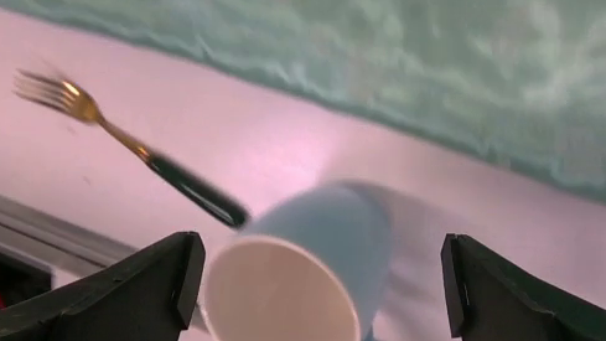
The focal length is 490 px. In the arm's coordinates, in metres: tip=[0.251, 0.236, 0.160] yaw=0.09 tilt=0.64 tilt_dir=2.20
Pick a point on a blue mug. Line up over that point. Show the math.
Blue mug: pixel (304, 292)
Going straight down, the gripper lands at: (421, 139)
Error right in the image ~ -0.052 m
Error up in the image ~ -0.083 m
Image right, in the arm's axes = (cos(yaw), sin(yaw)) = (cos(0.09), sin(0.09)) = (0.996, 0.090)
Image up, in the arm's axes = (-sin(yaw), cos(yaw)) = (-0.090, 0.996)
Move = error right * image right + error up * image up = -0.052 * (0.996, 0.090) + (-0.083) * (-0.090, 0.996) = (-0.044, -0.087) m
Goal = tip + move = (0.251, 0.236) + (-0.044, -0.087) = (0.207, 0.149) m
Distance to move = sqrt((-0.044)**2 + (-0.087)**2) = 0.097 m
Lined up before the move (within 0.02 m)? 0.097 >= 0.02, so no
